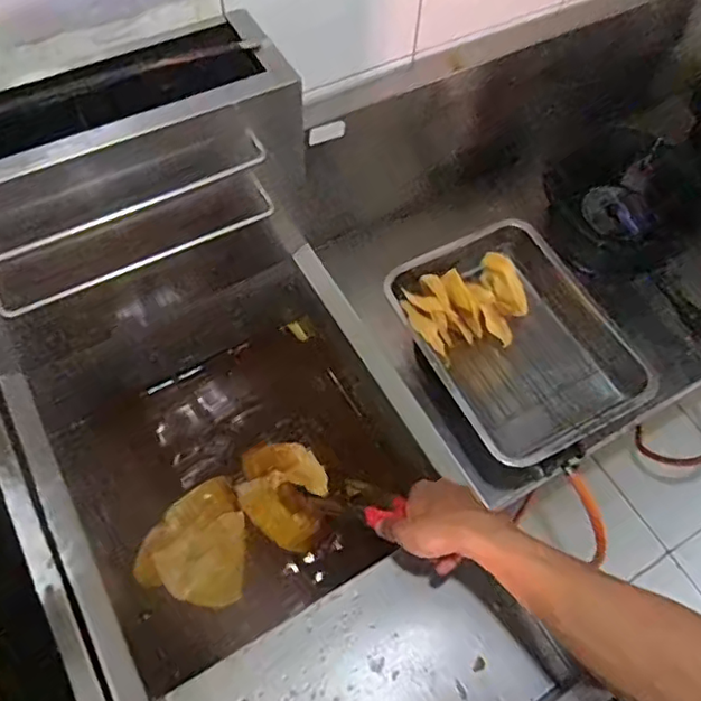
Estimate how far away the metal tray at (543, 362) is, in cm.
93.1
